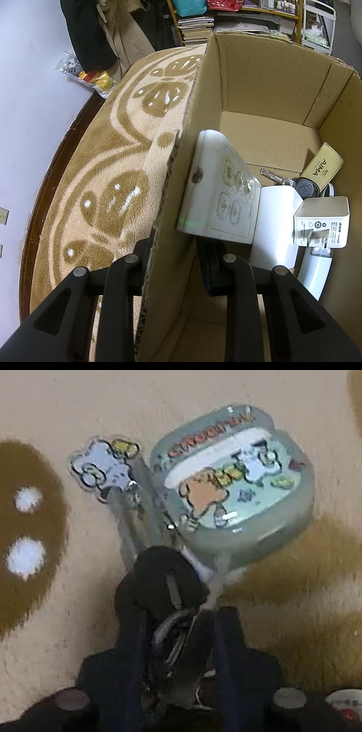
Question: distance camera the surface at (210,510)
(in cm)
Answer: 14.0

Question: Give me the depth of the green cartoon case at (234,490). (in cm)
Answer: 13.9

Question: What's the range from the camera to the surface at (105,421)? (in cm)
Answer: 20.1

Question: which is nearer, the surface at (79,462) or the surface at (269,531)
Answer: surface at (269,531)

